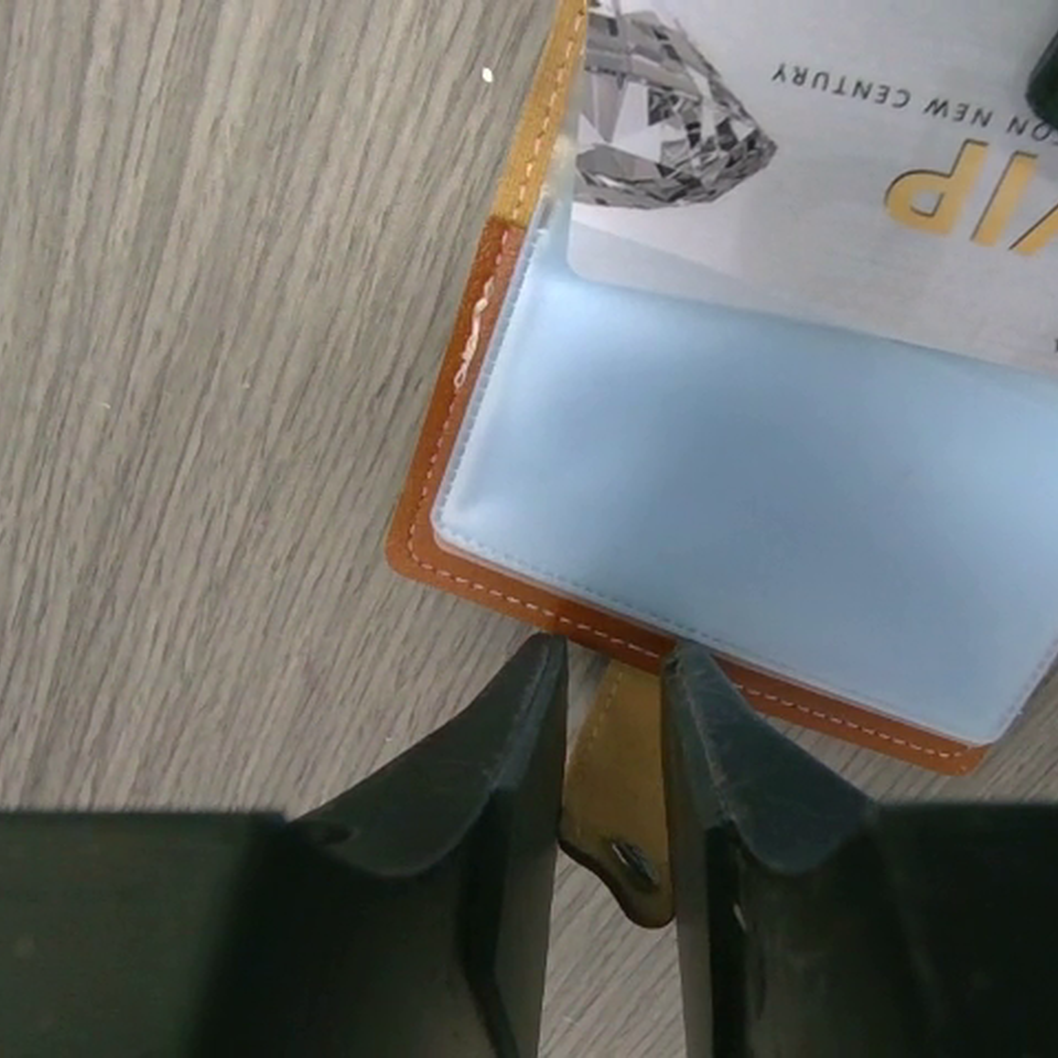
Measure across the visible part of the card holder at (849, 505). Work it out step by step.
True size ≈ 10.1 cm
Edges: (473, 276), (1048, 665)
Size in the image = √((1048 − 473)² + (665 − 276)²) = 694 px
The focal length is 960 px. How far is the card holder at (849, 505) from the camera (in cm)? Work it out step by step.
Distance from the camera = focal length × true size / size in the image = 960 × 10.1 / 694 = 14.0 cm
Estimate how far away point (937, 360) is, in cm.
12.4
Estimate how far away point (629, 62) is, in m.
0.104
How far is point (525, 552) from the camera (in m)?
0.140
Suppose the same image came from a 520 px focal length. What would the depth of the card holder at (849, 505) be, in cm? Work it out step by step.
Distance from the camera = focal length × true size / size in the image = 520 × 10.1 / 694 = 7.6 cm
